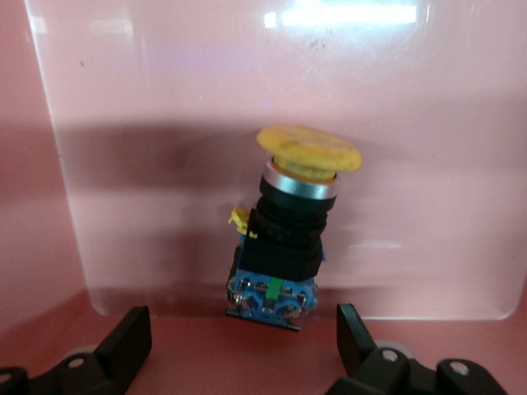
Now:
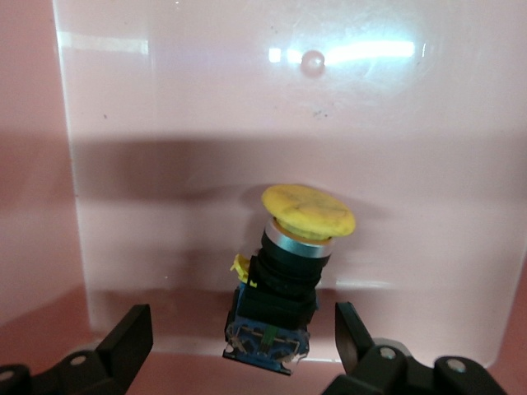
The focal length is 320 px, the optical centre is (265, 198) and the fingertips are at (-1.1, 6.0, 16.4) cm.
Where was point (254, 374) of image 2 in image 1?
[260, 332]
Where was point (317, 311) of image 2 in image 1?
[324, 262]
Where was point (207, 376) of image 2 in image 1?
[211, 337]
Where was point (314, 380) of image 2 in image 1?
[324, 336]
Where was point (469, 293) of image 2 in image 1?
[486, 240]
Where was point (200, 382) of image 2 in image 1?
[204, 342]
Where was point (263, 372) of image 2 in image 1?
[269, 329]
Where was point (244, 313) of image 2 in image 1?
[246, 266]
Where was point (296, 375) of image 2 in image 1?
[304, 331]
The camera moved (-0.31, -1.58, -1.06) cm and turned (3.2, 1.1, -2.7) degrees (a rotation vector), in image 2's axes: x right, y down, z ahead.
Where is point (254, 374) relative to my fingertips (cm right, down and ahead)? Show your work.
Same point in image 1: (260, 332)
Lens distortion: small
Corrected for the turn = (260, 332) rotated by (-3.2, -1.1, 2.7) degrees = (247, 353)
Disparity in y = 353 - 374 = -21 px
Pixels from centre = 353 - 198 = 155 px
Depth = (focal length * move down - pixels from centre * move ahead) / disparity = (320 * (-1.58) - 155 * (-1.06)) / (-21) = (-505.6 - (-164.3)) / (-21) = -341.3 / (-21) = 16.3 cm
Right of the camera = (x - centre x) * depth / focal length = (254 - 265) * 16.3 / 320 = -0.6 cm
Down from the camera = (y - centre y) * depth / focal length = (374 - 198) * 16.3 / 320 = 9.0 cm
From the fingertips = (right, down, depth) - fingertips = (-0.6, 9.0, 16.3) - (-1.1, 6.0, 16.4) = (0.5, 3.0, -0.1) cm
Between the fingers? no
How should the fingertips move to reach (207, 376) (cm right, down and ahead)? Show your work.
Same point in image 1: (211, 337)
Lens distortion: small
Corrected for the turn = (211, 337) rotated by (-3.2, -1.1, 2.7) degrees = (196, 356)
Disparity in y = 356 - 376 = -20 px
Pixels from centre = 356 - 198 = 158 px
Depth = (focal length * move down - pixels from centre * move ahead) / disparity = (320 * (-1.58) - 158 * (-1.06)) / (-20) = (-505.6 - (-167.48)) / (-20) = -338.12 / (-20) = 16.9 cm
Right of the camera = (x - centre x) * depth / focal length = (207 - 265) * 16.9 / 320 = -3.1 cm
Down from the camera = (y - centre y) * depth / focal length = (376 - 198) * 16.9 / 320 = 9.4 cm
From the fingertips = (right, down, depth) - fingertips = (-3.1, 9.4, 16.9) - (-1.1, 6.0, 16.4) = (-2.0, 3.4, 0.5) cm
Between the fingers? no
